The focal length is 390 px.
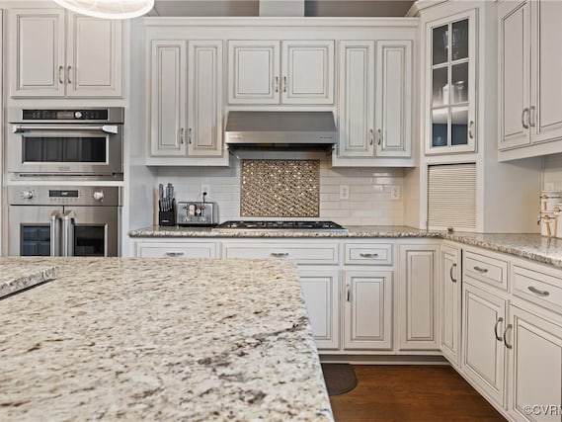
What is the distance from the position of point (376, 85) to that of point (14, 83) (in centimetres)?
254

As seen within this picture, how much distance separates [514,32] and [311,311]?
2.14m

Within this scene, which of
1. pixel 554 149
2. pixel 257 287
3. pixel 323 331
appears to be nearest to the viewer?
pixel 257 287

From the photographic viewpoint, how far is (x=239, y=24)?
292cm

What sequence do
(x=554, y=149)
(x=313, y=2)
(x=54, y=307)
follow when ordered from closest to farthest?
(x=54, y=307) < (x=554, y=149) < (x=313, y=2)

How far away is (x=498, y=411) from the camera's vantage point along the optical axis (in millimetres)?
2124

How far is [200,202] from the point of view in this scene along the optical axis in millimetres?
3213

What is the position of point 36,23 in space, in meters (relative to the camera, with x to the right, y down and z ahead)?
(-1.65, -1.27, 2.61)

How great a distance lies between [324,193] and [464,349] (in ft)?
5.04

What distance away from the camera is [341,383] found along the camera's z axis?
2458 mm

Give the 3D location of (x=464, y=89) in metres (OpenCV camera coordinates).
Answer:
(1.24, -0.82, 2.70)

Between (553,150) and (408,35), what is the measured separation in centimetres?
138

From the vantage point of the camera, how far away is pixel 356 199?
3.30 metres

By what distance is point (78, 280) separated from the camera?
41.1 inches

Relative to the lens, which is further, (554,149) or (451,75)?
(451,75)

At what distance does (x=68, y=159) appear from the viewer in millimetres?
2599

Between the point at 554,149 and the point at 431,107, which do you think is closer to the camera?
the point at 554,149

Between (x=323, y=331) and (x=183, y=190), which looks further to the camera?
(x=183, y=190)

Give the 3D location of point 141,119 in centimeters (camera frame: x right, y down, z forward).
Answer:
(-102, -68, 287)

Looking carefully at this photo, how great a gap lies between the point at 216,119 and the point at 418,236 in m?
1.67

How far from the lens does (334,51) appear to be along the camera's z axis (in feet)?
9.70

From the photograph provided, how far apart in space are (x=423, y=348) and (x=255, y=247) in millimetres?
1323

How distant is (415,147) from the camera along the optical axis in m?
2.97
